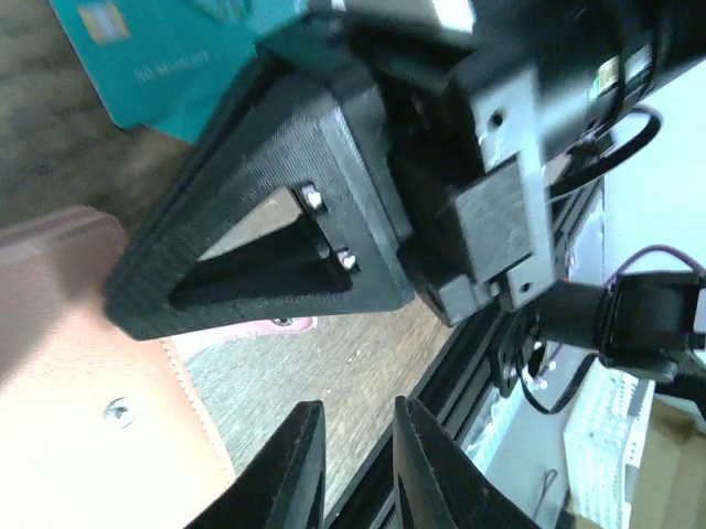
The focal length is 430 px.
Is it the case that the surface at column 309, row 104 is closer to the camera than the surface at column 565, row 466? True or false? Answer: true
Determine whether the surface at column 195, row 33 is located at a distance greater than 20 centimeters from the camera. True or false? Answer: false
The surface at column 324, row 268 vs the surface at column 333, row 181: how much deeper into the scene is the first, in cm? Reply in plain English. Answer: The surface at column 324, row 268 sits 3.9 centimeters further back.
